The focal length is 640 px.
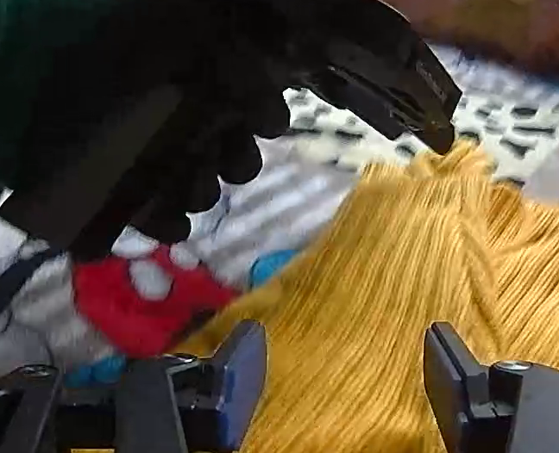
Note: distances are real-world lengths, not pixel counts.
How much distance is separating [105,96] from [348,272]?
0.11m

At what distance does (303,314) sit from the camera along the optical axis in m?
0.22

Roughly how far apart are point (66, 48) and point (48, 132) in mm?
26

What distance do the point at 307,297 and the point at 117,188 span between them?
0.08m

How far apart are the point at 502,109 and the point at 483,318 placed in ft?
1.23

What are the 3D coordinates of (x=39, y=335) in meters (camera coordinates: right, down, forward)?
(-0.100, 0.046, 0.252)

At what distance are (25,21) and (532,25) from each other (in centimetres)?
66.4

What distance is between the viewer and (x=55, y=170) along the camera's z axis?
19.7cm

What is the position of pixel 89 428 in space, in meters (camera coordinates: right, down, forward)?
(-0.028, 0.029, 0.087)

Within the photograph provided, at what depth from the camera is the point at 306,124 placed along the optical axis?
47.7 cm

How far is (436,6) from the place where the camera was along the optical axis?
2.547 ft

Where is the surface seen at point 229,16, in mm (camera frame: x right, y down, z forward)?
(-17, -67, 199)

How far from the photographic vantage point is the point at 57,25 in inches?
6.87

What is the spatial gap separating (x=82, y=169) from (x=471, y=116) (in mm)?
396

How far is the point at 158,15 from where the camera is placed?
18.7cm

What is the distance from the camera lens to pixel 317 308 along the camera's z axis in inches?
8.68

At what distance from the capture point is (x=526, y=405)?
82mm

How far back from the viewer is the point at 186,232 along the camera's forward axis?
246mm
